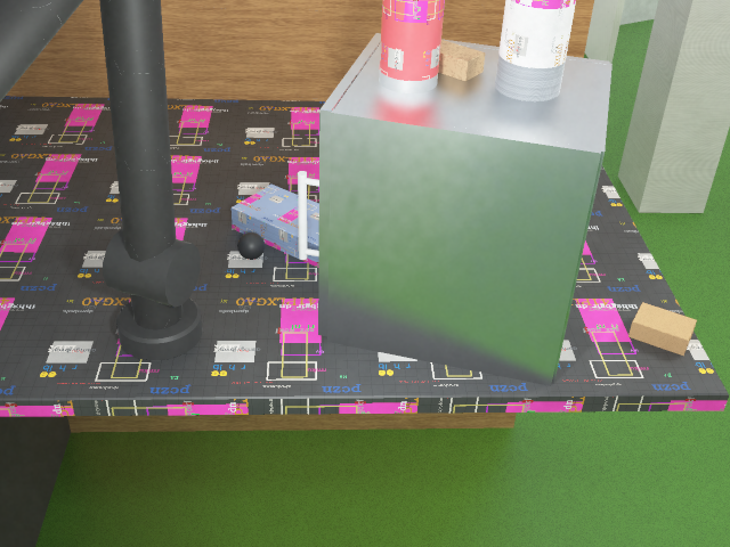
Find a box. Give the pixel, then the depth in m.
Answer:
(662,328), 1.141 m

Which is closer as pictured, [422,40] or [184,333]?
[422,40]

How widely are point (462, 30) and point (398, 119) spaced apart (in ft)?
2.615

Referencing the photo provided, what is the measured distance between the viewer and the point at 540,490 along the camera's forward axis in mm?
2132

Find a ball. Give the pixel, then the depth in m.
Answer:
(251, 245), 1.256 m

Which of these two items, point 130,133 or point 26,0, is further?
point 130,133

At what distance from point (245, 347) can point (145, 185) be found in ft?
0.845

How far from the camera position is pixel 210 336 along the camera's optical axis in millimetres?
1137

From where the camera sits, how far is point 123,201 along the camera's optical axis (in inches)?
39.34

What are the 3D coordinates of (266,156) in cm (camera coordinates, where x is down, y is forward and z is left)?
(-20.6, 154.2, 17.3)

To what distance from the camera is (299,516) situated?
2.044 meters

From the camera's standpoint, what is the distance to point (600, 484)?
84.77 inches

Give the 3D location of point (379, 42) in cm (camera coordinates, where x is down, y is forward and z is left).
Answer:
(-29.7, 112.6, -1.8)

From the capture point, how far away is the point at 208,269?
125.9 cm

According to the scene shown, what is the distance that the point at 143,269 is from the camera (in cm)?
103.1

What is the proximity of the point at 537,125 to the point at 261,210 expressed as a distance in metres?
0.514

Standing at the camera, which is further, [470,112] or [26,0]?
[470,112]

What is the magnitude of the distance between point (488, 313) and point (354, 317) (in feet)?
0.563

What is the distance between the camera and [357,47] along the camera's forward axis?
167.7 cm
